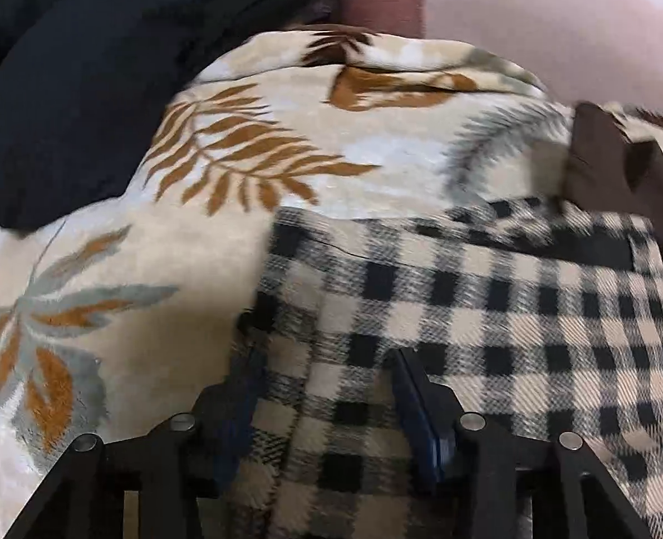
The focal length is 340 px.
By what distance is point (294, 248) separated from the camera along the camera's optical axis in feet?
0.439

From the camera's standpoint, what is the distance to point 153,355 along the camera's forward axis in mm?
125

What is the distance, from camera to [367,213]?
0.181 m

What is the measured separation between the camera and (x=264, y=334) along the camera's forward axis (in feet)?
0.390

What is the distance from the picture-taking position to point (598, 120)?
16.7 centimetres

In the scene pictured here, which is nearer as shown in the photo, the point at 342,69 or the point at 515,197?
the point at 515,197

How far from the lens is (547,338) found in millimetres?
117

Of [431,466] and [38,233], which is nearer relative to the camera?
[431,466]

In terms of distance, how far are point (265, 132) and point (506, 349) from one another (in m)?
0.190

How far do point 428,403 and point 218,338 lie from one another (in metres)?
0.090

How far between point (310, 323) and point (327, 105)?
18.5 centimetres

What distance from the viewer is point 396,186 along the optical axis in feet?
0.646

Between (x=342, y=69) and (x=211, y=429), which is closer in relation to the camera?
(x=211, y=429)

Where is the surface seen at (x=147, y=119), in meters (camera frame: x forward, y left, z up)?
(0.206, 0.133, 0.109)

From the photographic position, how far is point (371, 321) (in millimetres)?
122

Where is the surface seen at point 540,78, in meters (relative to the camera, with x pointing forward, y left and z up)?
(0.312, -0.254, 0.230)

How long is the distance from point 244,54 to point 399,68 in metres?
0.141

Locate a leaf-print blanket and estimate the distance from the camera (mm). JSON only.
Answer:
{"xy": [118, 256], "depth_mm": 153}

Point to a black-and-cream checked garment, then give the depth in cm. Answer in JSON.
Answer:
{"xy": [524, 329], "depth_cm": 12.0}

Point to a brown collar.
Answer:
(624, 173)
